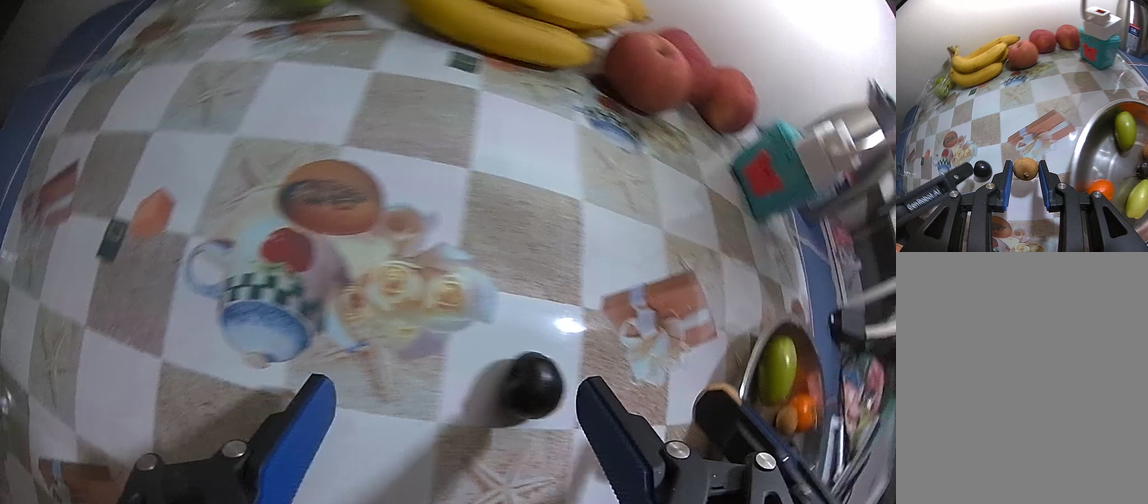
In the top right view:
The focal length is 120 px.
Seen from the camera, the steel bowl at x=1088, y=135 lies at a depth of 127 mm.
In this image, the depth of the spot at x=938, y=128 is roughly 264 mm.
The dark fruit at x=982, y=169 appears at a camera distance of 158 mm.
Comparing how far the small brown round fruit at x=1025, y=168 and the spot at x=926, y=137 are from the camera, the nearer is the small brown round fruit at x=1025, y=168.
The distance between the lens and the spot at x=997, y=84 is 259 mm.
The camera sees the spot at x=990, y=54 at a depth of 238 mm.
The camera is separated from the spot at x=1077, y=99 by 185 mm.
